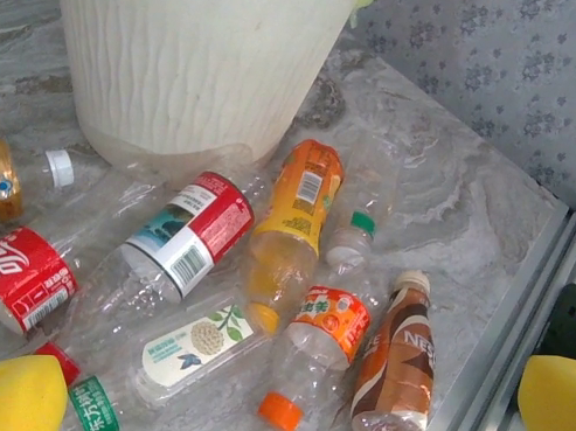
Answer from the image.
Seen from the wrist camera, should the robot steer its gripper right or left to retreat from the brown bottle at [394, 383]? left
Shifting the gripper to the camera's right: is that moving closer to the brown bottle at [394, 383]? yes
